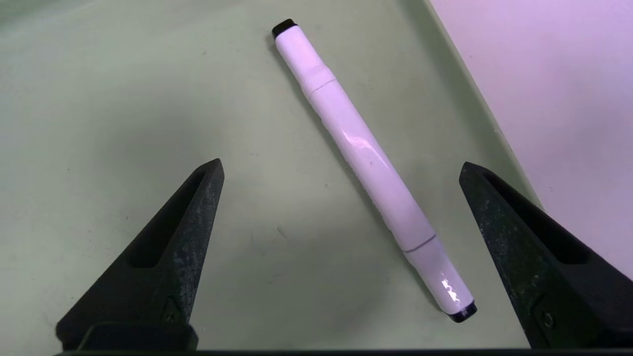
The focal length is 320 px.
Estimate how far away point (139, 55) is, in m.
0.155
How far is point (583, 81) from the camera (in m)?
0.159
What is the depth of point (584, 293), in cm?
6.6
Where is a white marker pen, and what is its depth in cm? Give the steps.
Pixel: (401, 211)
Edge pixels: (281, 22), (466, 318)
Size in pixels = √((466 − 281)² + (318 − 22)²) = 349 px
True size ≈ 15.1 cm
Depth = focal length × true size ÷ size in pixels = 320 × 15.1 ÷ 349 = 13.8 cm
